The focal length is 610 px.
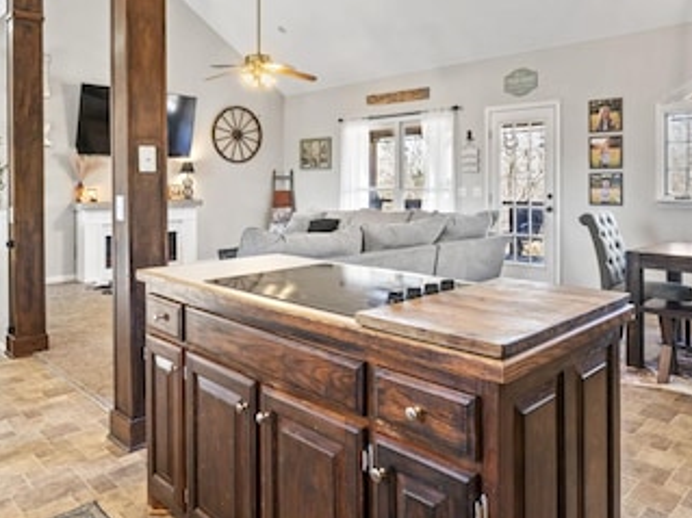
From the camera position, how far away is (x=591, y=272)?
6.11m

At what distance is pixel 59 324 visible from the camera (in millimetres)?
5450

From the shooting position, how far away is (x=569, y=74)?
595cm

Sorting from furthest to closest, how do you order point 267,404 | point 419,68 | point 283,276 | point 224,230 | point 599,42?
point 224,230, point 419,68, point 599,42, point 283,276, point 267,404

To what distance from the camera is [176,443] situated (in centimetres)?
227

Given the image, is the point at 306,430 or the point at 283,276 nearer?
the point at 306,430

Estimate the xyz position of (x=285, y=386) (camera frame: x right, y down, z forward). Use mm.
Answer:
(-162, 344, 1746)

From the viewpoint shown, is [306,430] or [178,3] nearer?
[306,430]

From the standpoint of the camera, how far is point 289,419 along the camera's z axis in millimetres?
1737

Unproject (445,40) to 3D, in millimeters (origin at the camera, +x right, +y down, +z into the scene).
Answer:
(1151, -2513, 6604)

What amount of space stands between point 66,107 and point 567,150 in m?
5.85

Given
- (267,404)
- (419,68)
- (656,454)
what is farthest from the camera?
(419,68)

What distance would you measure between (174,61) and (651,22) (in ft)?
19.4

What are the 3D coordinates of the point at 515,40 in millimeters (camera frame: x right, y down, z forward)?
(1831, -2365, 6180)

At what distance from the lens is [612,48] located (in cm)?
561

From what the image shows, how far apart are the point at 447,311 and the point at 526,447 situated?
0.35 meters

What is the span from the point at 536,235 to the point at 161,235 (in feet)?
14.9

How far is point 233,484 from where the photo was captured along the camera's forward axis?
6.58 ft

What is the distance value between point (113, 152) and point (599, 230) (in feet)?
10.5

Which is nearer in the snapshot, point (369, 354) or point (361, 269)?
point (369, 354)

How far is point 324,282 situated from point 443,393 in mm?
851

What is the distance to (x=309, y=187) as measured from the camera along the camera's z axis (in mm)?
9002

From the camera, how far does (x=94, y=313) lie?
5.81m
